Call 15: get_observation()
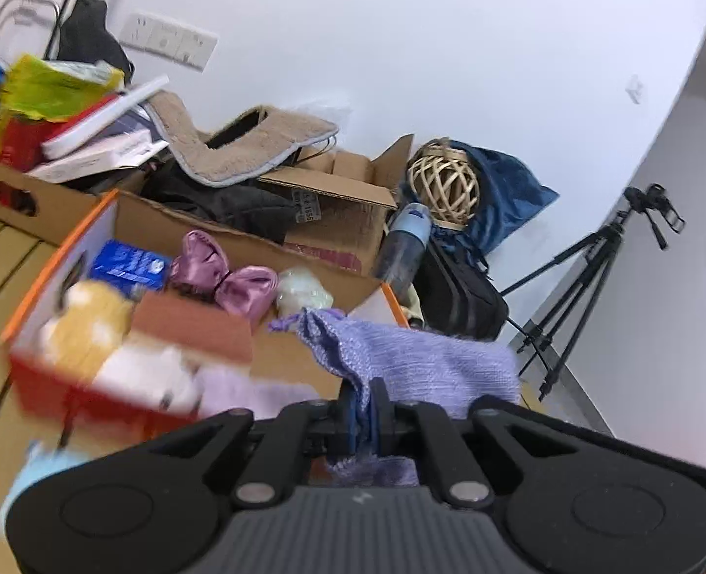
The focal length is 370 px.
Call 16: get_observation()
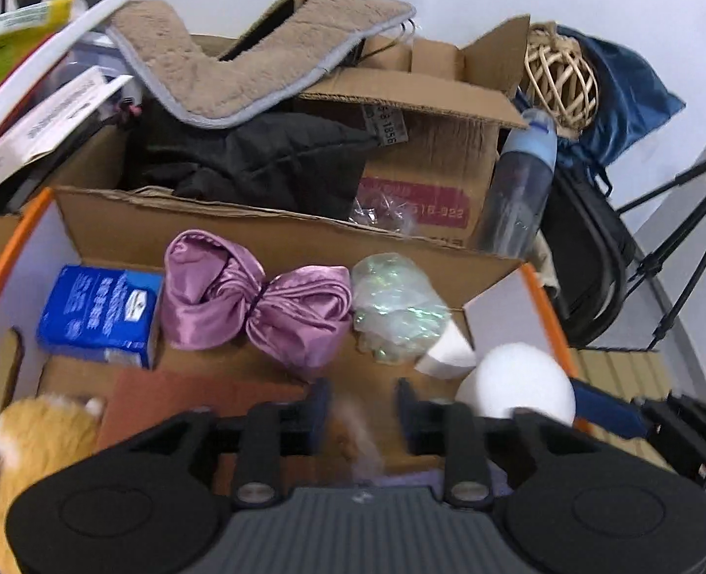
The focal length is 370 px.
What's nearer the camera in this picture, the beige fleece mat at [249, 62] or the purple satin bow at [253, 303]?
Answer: purple satin bow
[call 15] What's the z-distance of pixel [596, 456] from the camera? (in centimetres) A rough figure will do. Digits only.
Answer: 6
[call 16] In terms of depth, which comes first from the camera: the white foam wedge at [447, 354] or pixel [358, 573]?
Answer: pixel [358, 573]
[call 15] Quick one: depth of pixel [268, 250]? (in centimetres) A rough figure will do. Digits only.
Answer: 37
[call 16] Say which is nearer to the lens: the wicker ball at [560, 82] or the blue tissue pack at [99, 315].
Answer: blue tissue pack
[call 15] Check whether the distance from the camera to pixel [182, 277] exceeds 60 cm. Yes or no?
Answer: no
